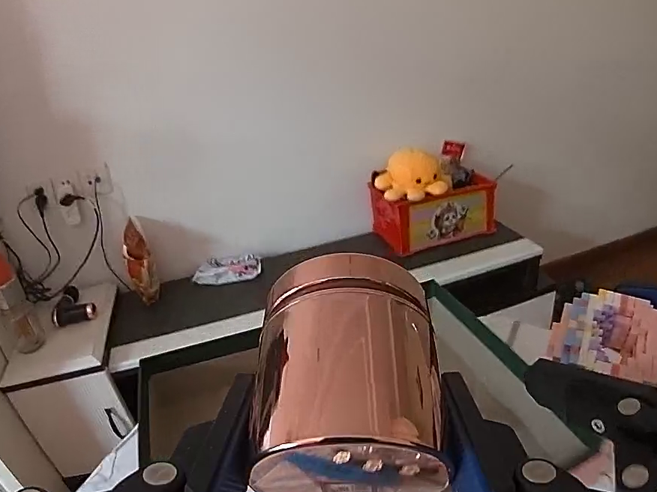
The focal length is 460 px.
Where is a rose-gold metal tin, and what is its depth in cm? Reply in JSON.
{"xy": [348, 412], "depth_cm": 8.1}
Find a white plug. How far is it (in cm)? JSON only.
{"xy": [64, 192], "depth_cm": 108.3}
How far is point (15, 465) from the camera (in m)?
0.805
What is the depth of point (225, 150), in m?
1.204
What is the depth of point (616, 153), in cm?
169.9
